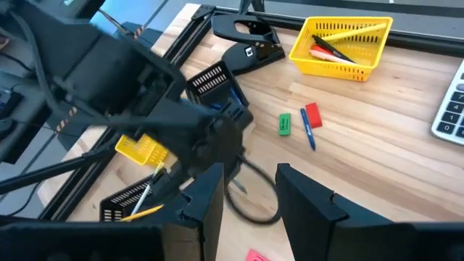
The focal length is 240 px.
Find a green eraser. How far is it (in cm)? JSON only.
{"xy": [284, 118], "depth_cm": 46.2}
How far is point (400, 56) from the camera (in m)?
0.427
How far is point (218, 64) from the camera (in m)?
0.539
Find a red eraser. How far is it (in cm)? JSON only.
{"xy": [312, 107], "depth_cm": 44.9}
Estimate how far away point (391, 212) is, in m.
0.333
